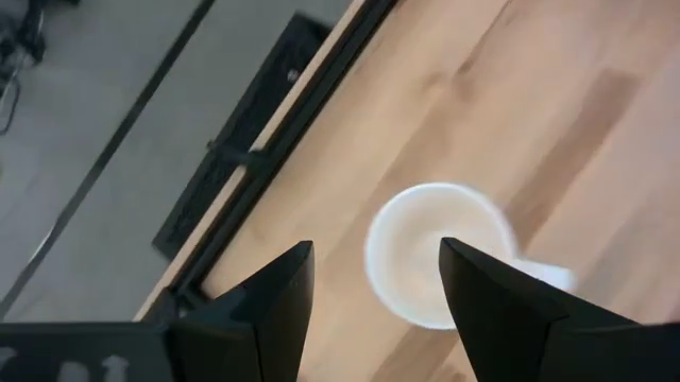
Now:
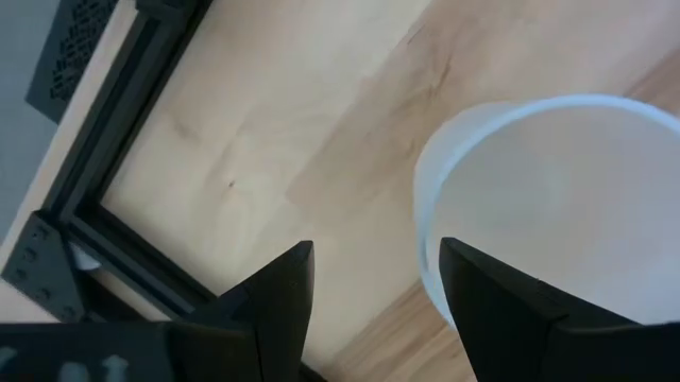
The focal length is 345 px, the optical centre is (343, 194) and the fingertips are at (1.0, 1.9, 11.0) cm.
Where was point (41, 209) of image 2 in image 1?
[169, 285]
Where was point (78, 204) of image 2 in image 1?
[189, 283]
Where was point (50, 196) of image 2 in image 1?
[175, 278]
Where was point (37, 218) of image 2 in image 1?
[166, 290]
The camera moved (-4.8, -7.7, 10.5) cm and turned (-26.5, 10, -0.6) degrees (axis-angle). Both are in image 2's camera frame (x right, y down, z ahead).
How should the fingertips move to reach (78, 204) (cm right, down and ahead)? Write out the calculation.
Same point in image 1: (189, 283)
Lens distortion: small
With the camera's turn undone = (189, 283) rotated by (26.5, -10, 0.6) degrees = (111, 119)
Parallax in y = 119 - 204 = -85 px
Pixels from centre = 119 - 194 = -75 px
Depth = (focal length * move down - pixels from centre * move ahead) / parallax = (345 * (-7.7) - (-75) * 10.5) / (-85) = (-2656.5 - (-787.5)) / (-85) = -1869 / (-85) = 22.0 cm
Right of the camera ~ -17.2 cm
Down from the camera ~ 0.6 cm
From the fingertips = (right, down, depth) - fingertips = (-17.2, 0.6, 22.0) - (1.0, 1.9, 11.0) = (-18.2, -1.3, 11.0) cm
Would closing now pinch that exact spot? no
